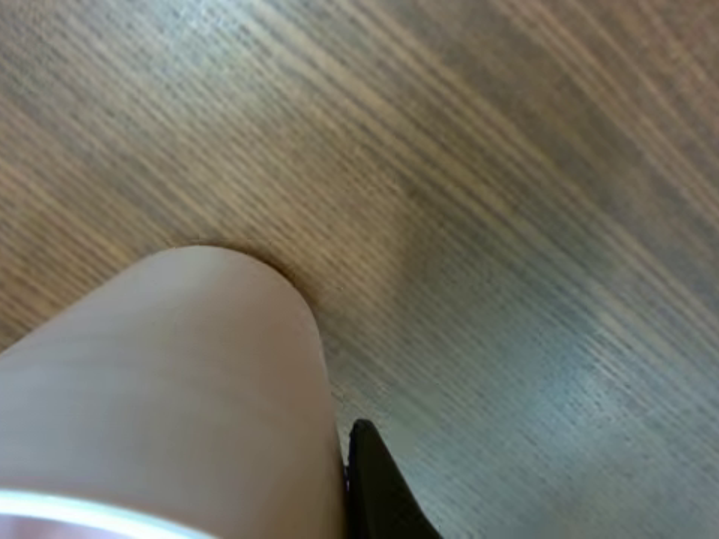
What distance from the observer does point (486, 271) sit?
5.14 inches

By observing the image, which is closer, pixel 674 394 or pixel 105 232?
pixel 105 232

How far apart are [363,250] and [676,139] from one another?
0.265ft

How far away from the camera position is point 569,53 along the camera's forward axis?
112 mm

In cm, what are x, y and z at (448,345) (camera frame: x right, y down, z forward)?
(2.5, 2.1, 13.8)

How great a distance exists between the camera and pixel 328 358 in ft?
0.453

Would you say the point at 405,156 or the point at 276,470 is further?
the point at 405,156

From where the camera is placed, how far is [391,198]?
12.3 cm

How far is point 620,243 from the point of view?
12.9 cm

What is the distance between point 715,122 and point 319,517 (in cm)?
12.6

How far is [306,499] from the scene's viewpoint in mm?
64

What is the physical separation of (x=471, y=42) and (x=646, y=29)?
0.039m

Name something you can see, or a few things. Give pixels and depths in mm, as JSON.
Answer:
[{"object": "pink cup", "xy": [149, 391], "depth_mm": 67}]

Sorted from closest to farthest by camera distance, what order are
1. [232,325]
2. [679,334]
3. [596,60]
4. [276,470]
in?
[276,470], [232,325], [596,60], [679,334]

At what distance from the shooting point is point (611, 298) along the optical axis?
134mm

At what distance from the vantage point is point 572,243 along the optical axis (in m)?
0.128

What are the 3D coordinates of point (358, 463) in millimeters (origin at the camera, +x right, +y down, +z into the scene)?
(0, 29, 73)

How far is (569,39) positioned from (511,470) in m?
0.124
